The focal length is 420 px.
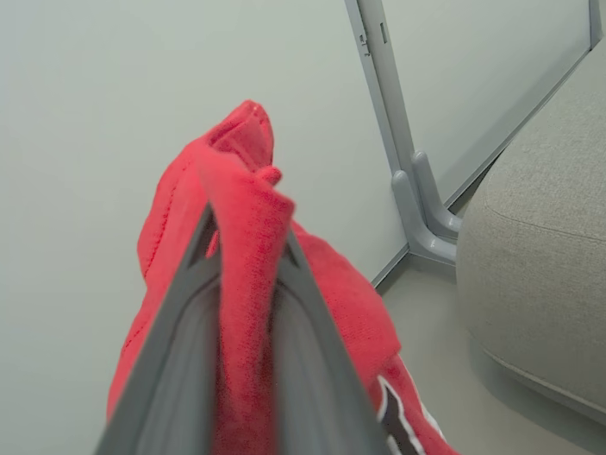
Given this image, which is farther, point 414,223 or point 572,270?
point 414,223

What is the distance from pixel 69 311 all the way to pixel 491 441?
0.589 meters

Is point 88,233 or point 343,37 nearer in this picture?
point 88,233

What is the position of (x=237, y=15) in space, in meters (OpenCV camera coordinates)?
(-0.081, -0.273, 0.509)

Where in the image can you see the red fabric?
(243, 229)

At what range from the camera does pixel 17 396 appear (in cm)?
43.3

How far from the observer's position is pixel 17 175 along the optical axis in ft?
1.232

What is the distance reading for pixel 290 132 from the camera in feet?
2.038

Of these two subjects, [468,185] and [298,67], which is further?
[468,185]

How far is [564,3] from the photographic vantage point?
1161 mm

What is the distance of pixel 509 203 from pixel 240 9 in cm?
40.1

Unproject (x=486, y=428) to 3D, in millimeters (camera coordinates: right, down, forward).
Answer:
(256, 281, 663)

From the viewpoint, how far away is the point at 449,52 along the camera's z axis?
2.799 ft

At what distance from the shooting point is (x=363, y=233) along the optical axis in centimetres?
79.7

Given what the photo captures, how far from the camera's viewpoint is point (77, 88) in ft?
1.290

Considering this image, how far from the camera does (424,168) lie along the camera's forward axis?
86.1 cm

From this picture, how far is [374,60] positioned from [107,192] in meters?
0.505
